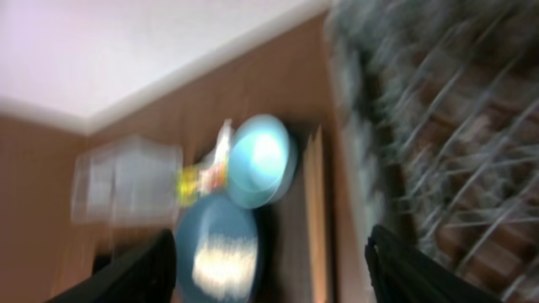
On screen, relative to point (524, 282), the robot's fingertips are higher.
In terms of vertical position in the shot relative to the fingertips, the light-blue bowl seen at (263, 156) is further up.
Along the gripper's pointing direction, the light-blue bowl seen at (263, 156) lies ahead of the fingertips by 0.344 meters.
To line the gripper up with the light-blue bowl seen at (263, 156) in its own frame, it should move 0.009 meters to the left and 0.131 meters down.
